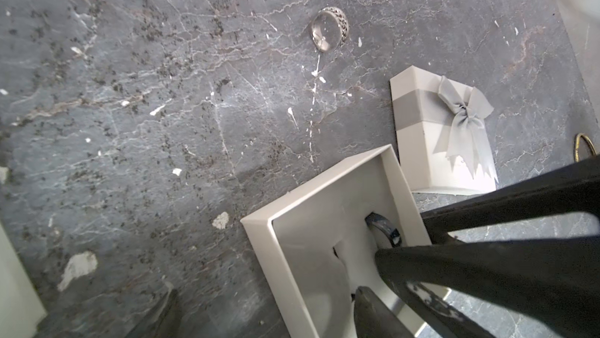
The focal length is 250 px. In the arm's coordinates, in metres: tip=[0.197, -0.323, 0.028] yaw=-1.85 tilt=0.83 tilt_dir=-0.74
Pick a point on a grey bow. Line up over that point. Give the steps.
Grey bow: pixel (464, 130)
Spot straight below the gripper: (251, 297)
Gap right in the picture ≈ 0.137 m
Gap up in the picture ≈ 0.085 m
Picture right, in the arm's axes = (cos(yaw), sin(yaw)) = (cos(-1.85), sin(-1.85)) = (-0.276, -0.961)
Picture up, in the arm's axes = (-sin(yaw), cos(yaw)) = (0.961, -0.276)
Move = gap right × picture right + gap up × picture up = 0.137 × (-0.276, -0.961) + 0.085 × (0.961, -0.276) = (0.044, -0.155) m
Target = tip + move = (0.197, -0.323) + (0.044, -0.155) = (0.241, -0.478) m
Length of the move = √(0.044² + (-0.155)²) = 0.161 m
Lined up before the move (within 0.02 m)? 0.161 ≥ 0.02, so no
